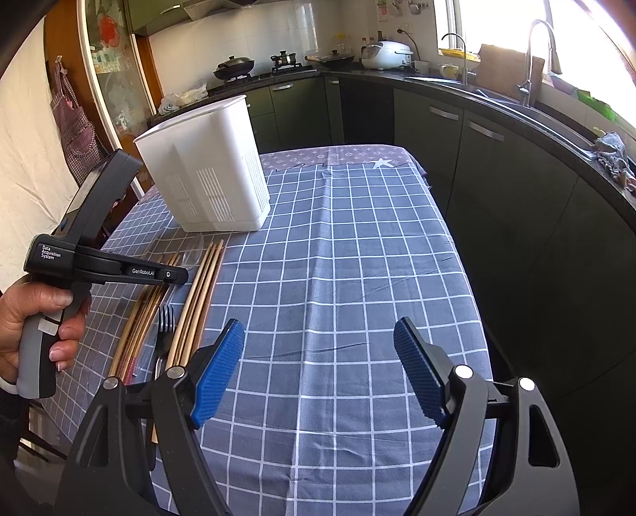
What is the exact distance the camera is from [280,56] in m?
1.370

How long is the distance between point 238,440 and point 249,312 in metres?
0.116

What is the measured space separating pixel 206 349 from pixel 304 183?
310 millimetres

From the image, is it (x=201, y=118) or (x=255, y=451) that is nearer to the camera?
(x=255, y=451)

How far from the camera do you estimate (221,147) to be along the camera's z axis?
0.680 ft

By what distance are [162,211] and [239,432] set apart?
40.1 cm

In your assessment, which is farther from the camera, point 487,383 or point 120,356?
point 120,356

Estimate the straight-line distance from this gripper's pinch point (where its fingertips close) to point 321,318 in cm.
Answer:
7.5

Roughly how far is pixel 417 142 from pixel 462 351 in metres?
0.907

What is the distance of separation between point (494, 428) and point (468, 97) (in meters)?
0.775

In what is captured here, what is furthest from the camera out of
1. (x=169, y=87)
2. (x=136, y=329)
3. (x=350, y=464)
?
(x=169, y=87)

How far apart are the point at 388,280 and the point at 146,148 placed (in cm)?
30.2

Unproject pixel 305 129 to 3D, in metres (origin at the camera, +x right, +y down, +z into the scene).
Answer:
(-0.081, -1.011, 1.676)

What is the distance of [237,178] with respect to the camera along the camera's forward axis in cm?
23.6

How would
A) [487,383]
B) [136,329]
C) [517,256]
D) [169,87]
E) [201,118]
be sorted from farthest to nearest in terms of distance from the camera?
[169,87] → [517,256] → [136,329] → [201,118] → [487,383]

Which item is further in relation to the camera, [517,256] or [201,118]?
[517,256]

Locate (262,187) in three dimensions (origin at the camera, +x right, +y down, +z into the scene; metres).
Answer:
(-0.064, -0.090, 0.283)

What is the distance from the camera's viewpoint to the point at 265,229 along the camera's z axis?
297 mm

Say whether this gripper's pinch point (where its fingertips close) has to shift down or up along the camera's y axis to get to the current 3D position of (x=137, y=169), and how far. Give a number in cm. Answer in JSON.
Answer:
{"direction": "up", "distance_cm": 10.9}

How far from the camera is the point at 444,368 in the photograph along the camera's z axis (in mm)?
72

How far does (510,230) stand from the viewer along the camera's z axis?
0.533 meters

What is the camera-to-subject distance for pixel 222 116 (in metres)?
0.185

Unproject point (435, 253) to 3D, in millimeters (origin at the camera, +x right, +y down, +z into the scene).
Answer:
(124, -9, 232)

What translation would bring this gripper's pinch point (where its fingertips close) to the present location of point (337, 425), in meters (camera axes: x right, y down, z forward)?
(0.014, 0.078, 0.014)

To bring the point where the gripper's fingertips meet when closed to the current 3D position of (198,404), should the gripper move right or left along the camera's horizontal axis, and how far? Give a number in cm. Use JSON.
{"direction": "left", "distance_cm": 3.8}

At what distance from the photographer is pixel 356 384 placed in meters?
0.162

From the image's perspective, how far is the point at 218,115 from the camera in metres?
0.182
